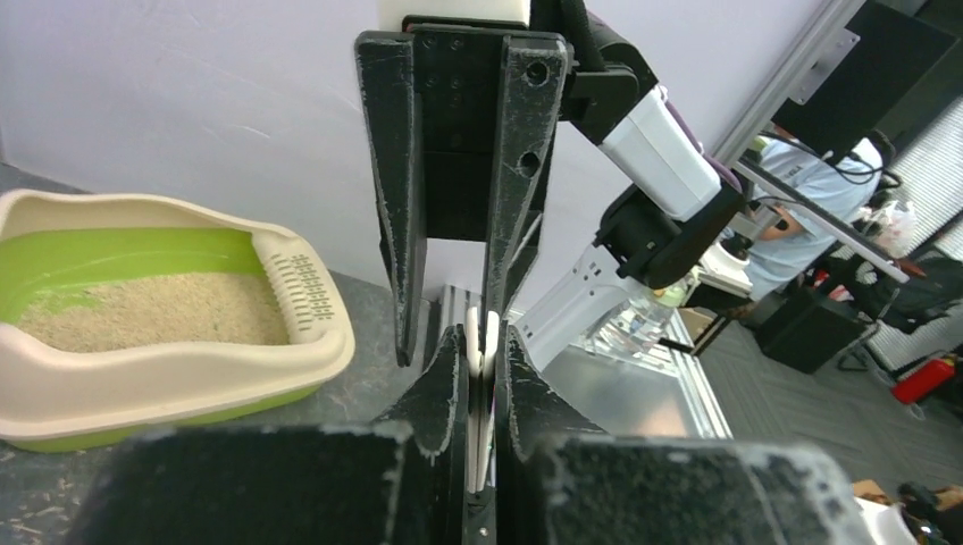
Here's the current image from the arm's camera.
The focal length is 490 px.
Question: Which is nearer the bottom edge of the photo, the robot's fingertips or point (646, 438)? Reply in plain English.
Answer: Point (646, 438) is closer to the bottom edge than the robot's fingertips.

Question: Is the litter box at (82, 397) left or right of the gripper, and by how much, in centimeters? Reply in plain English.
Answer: 34.8 cm left, approximately.

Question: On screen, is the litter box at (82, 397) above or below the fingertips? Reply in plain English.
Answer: In the camera image, the litter box at (82, 397) is below the fingertips.

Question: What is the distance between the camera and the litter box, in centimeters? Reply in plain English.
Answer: Maybe 41.8 cm.

